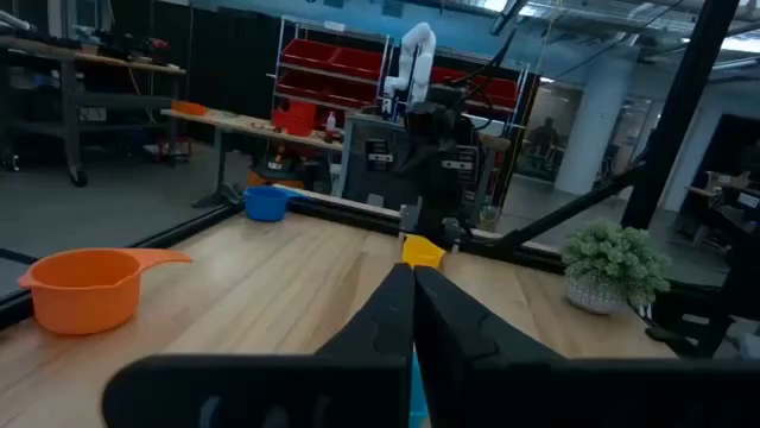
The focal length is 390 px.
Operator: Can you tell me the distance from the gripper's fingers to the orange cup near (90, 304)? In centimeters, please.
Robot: roughly 35.7 cm
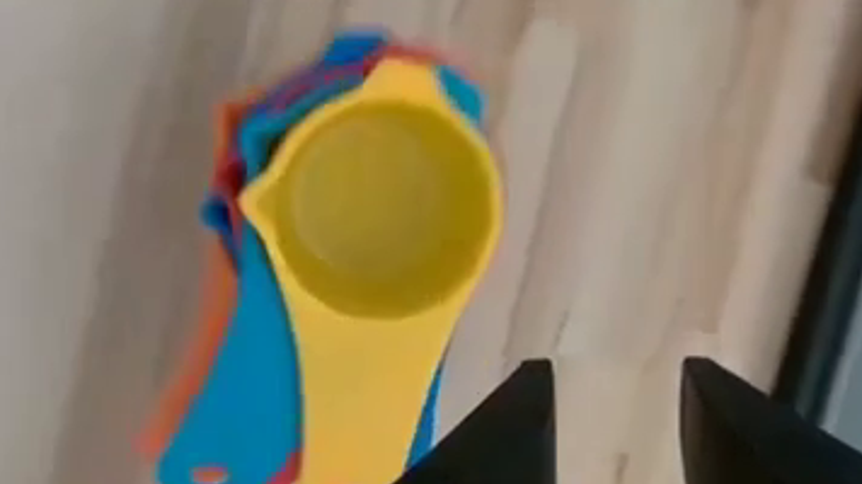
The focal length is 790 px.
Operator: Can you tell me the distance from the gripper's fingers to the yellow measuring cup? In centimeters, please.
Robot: roughly 13.7 cm
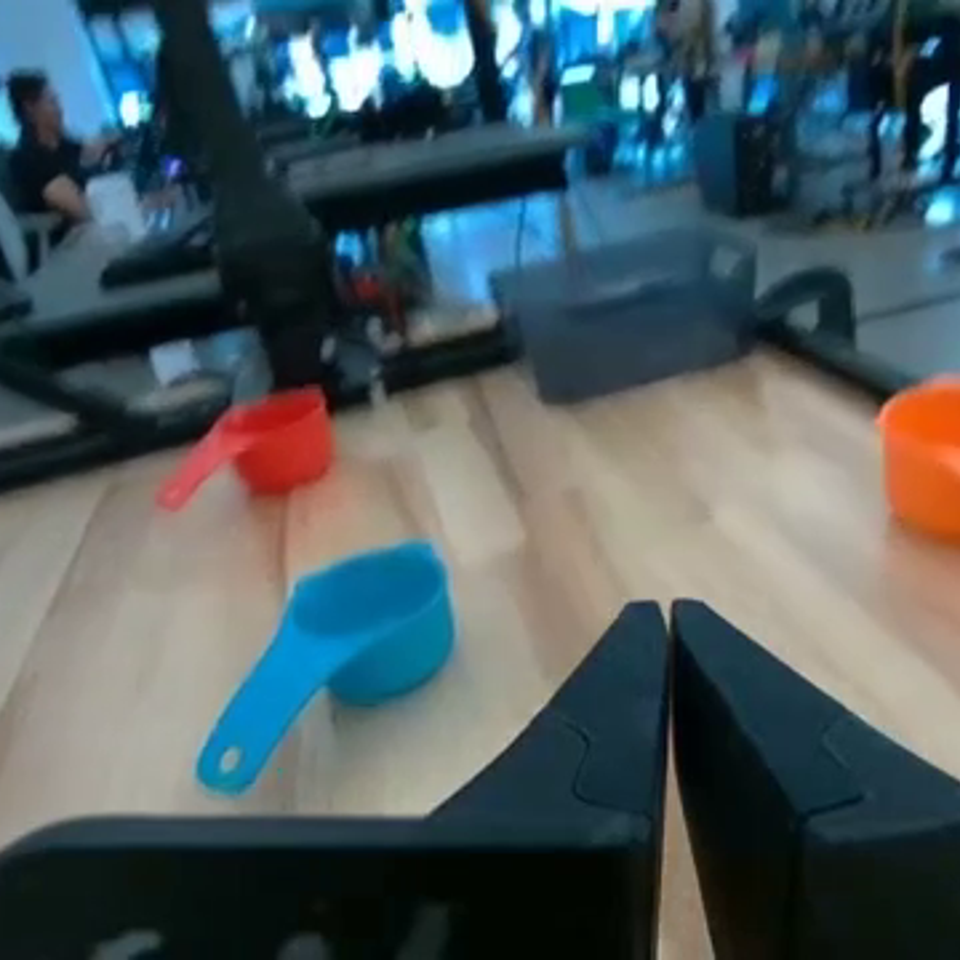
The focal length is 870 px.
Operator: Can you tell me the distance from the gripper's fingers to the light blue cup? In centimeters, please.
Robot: roughly 26.9 cm
